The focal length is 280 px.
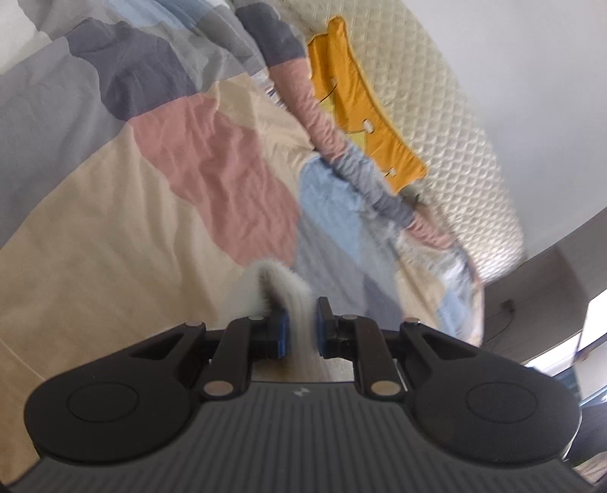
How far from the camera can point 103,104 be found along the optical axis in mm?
185

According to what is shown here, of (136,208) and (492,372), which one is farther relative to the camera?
(136,208)

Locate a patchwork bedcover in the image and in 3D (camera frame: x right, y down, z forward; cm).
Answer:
(152, 212), at (-12.3, -2.0, 20.6)

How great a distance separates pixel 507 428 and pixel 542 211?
71.12 inches

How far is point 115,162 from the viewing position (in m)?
0.188

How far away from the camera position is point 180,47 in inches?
13.37

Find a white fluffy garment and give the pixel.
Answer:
[288, 292]

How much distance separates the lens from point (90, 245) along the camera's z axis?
0.151 meters

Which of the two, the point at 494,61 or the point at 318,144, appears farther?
the point at 494,61

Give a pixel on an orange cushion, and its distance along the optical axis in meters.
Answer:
[364, 110], 0.858 meters

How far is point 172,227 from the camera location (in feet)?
0.719

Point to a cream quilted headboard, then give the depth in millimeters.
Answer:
[448, 114], 957 millimeters

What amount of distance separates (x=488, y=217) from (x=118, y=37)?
1.494 m

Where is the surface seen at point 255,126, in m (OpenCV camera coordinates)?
(-0.071, -0.162, 0.388)

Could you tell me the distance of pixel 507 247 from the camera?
129.1cm

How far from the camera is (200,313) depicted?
20.4 cm

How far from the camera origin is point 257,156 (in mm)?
370

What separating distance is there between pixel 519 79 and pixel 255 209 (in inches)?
53.96

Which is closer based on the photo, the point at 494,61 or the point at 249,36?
the point at 249,36

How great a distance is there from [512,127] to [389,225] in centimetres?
95.7

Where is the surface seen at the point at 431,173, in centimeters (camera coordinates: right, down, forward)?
(53.9, -27.2, 110.7)
